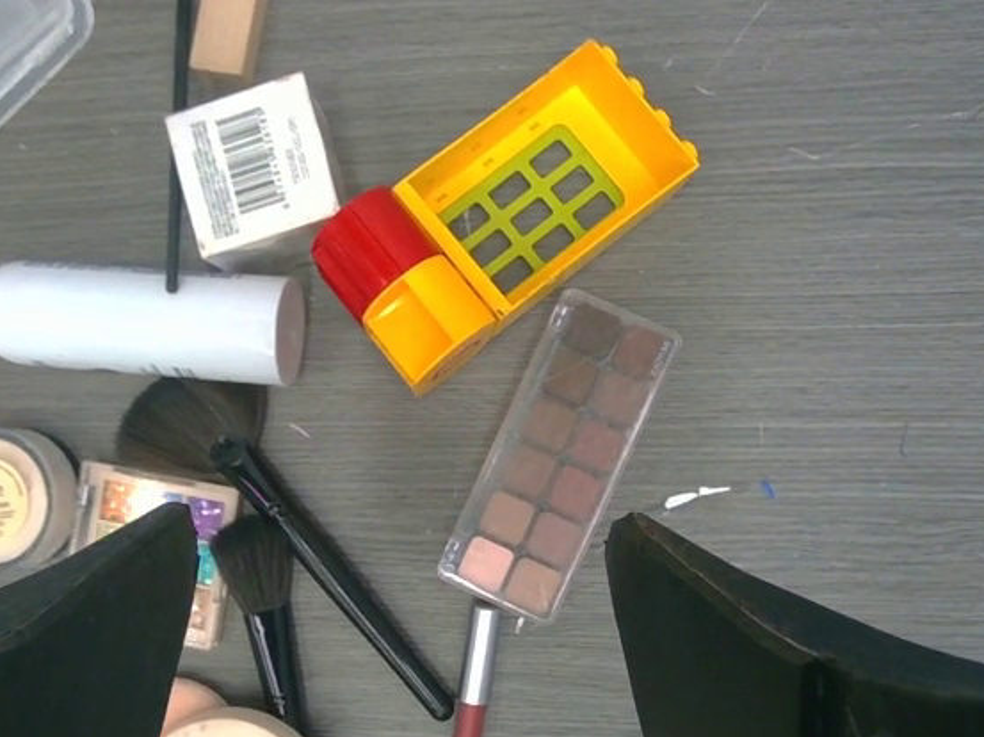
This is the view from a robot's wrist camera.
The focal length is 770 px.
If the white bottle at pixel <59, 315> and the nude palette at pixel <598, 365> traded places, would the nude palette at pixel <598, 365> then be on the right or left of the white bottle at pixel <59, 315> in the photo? left
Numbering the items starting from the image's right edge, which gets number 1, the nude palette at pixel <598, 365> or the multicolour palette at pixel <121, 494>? the nude palette
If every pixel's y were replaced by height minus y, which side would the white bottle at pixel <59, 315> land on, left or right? left
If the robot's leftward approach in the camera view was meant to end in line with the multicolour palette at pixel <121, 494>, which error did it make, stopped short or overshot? stopped short
